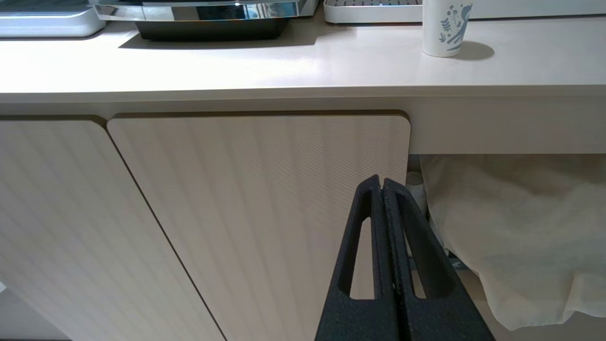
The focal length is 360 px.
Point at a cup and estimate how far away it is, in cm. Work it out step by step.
Position in the image: (450, 32)
Endpoints: (423, 28), (465, 28)
Apparent size = 465 - 423 = 42 px
Physical size ~ 5.5 cm
Distance from the camera = focal length * physical size / apparent size = 360 * 5.5 / 42 = 47.1 cm
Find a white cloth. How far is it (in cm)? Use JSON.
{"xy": [573, 229], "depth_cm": 73.1}
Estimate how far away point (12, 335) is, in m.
1.14
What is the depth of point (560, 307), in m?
0.76
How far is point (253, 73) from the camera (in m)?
0.47
